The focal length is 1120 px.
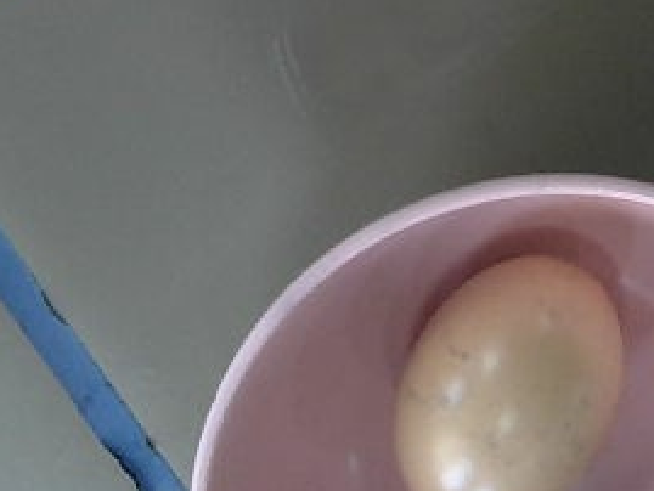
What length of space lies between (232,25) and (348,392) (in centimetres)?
8.3

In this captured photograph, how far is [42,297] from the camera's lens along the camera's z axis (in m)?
0.27

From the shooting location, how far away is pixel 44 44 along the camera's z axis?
0.26 meters

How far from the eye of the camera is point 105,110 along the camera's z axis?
25.8 cm

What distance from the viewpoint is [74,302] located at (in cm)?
27.0

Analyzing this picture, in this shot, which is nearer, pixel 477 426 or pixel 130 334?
pixel 477 426

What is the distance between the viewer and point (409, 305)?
233mm

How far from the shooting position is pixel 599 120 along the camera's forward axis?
238 mm

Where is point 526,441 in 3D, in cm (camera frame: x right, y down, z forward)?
(3.9, 3.8, 22.1)

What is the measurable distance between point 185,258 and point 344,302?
0.192 ft

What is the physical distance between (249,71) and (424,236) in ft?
0.22

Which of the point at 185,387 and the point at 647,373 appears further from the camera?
the point at 185,387

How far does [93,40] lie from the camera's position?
0.836ft

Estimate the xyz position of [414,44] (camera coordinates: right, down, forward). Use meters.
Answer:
(0.019, -0.044, 0.242)

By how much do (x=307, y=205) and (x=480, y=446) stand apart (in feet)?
0.22

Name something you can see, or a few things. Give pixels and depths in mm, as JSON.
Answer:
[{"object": "tan-orange oval egg", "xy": [511, 390], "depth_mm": 220}]

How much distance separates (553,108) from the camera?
24.0 cm

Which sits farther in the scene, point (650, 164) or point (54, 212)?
point (54, 212)
